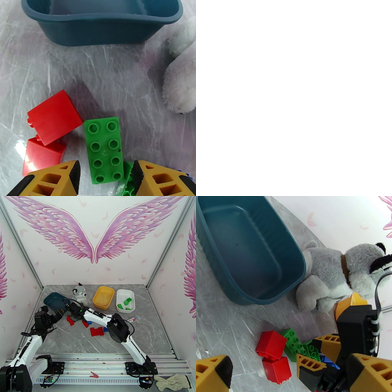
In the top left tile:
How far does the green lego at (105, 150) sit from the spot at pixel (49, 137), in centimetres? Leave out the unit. 4.9
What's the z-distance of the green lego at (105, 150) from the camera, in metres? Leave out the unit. 0.113
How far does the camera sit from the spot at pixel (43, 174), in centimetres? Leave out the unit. 6.6
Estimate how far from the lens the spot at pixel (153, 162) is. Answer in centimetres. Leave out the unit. 13.5
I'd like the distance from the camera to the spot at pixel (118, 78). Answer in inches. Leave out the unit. 5.7
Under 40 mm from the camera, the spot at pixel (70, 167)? No.
